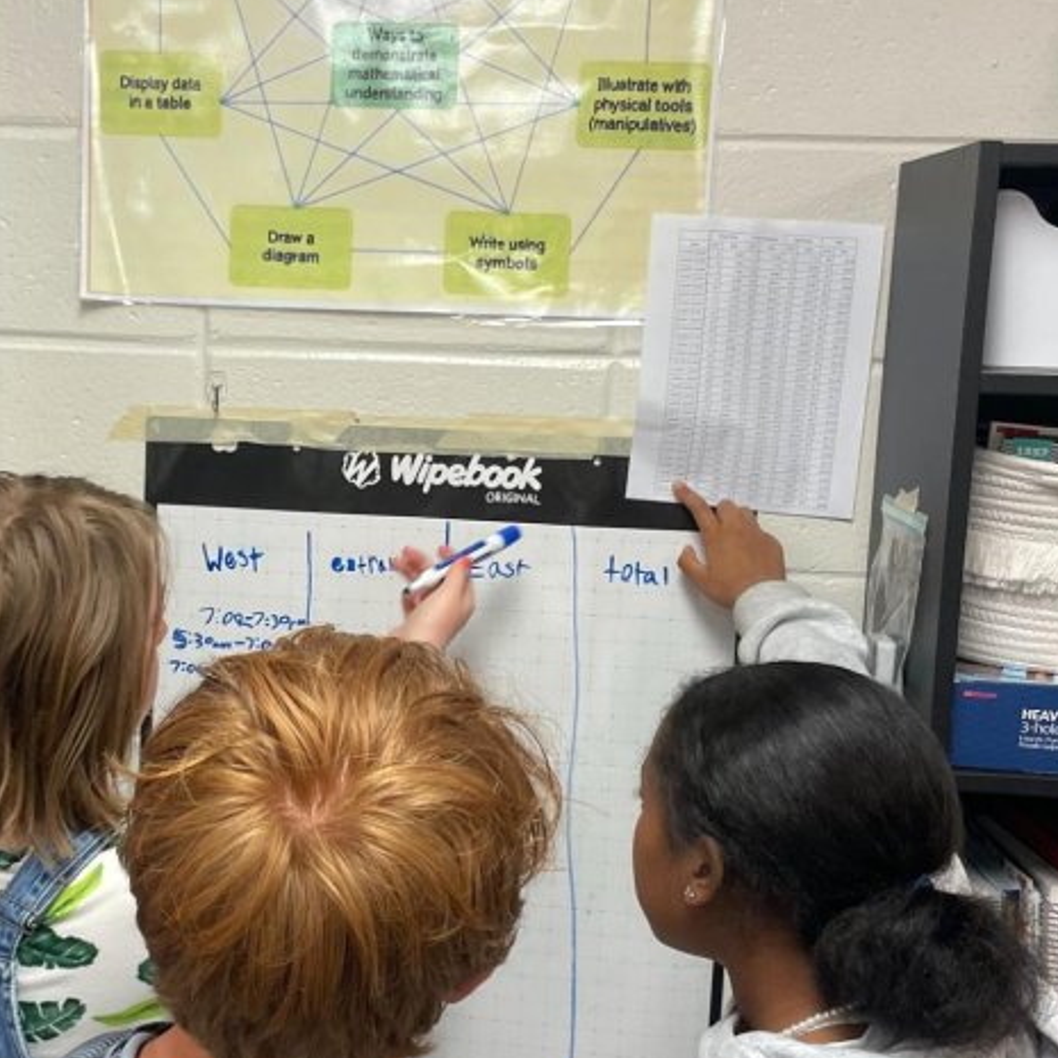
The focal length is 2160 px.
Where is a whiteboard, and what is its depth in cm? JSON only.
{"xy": [547, 660], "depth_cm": 193.3}
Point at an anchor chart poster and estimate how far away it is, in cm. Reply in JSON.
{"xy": [399, 48], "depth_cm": 192.6}
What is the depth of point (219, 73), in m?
1.950
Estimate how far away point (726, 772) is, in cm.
146.4
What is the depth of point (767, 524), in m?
1.946
